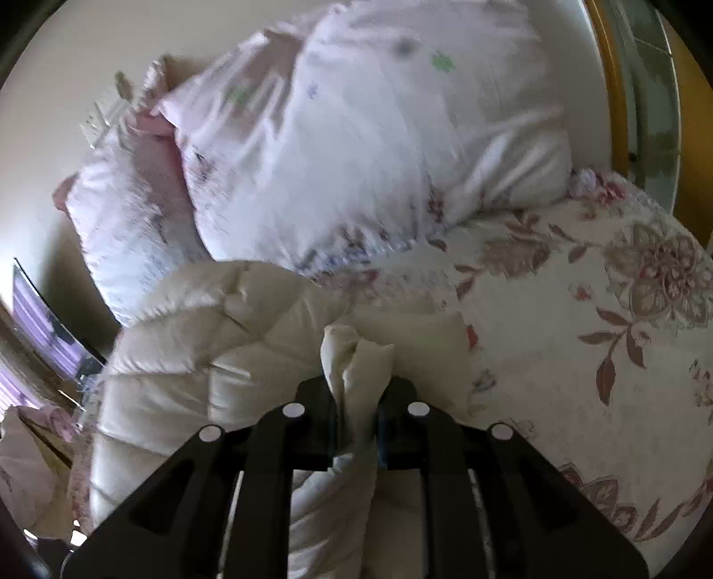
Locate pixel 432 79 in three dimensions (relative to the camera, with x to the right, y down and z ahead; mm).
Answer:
(71, -198, 192)

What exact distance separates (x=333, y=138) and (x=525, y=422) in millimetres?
289

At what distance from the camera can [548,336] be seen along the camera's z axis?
0.17 meters

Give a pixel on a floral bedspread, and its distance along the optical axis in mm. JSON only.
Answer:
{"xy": [556, 338], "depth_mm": 169}

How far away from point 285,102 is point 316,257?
0.19m

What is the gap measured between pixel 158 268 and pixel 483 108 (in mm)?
502

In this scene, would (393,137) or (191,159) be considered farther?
(191,159)

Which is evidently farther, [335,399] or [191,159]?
[191,159]

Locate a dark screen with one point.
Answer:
[48,321]

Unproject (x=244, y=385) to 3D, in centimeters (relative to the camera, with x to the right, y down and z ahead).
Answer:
(-5.3, 4.5, 11.7)

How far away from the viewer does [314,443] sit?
0.236 ft

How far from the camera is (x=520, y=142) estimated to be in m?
0.22

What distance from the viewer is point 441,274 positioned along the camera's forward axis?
26.9 cm

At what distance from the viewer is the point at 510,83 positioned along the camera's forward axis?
186 millimetres

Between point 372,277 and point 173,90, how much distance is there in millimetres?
382

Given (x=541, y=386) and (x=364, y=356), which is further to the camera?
(x=541, y=386)

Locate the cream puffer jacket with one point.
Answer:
(214, 356)

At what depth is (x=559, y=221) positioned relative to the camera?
24.6 cm

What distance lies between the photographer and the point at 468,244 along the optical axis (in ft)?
0.93

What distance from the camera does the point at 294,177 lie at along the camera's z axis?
0.27 m
